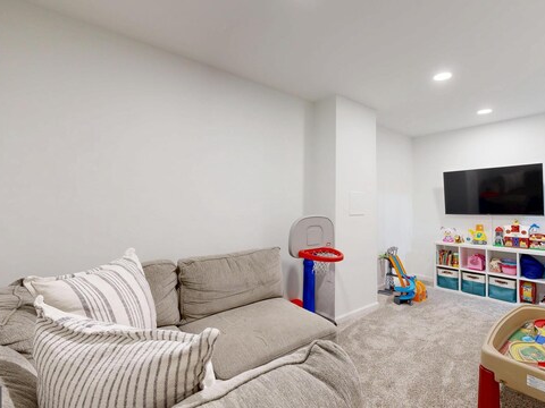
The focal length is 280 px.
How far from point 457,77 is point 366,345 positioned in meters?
2.63

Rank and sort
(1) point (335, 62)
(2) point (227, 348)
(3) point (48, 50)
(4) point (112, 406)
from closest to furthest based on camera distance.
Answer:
(4) point (112, 406) → (2) point (227, 348) → (3) point (48, 50) → (1) point (335, 62)

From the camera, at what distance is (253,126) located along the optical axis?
110 inches

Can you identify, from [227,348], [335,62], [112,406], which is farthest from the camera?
[335,62]

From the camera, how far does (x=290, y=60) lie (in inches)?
92.4

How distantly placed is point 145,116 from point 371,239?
2715 millimetres

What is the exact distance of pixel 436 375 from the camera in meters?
1.97

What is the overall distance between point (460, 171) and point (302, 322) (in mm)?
3653

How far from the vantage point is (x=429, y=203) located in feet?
14.7

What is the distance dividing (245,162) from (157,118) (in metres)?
0.84

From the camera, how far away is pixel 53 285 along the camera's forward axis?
1182mm

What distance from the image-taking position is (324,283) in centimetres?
269

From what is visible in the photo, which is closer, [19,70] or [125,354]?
[125,354]

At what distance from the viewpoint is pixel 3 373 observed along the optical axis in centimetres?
75

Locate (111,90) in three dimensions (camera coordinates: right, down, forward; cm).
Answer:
(-113, -81, 210)

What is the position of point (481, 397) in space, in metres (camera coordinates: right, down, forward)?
(1.17, 1.08, 1.44)

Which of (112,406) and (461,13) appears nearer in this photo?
(112,406)

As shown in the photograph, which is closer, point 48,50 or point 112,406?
point 112,406

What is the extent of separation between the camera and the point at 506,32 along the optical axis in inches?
69.8

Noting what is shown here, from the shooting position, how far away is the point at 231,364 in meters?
1.49

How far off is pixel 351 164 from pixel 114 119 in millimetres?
2294

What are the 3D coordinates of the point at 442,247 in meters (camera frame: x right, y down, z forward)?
(2.72, 0.70, 4.18)

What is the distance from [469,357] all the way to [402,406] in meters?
0.96
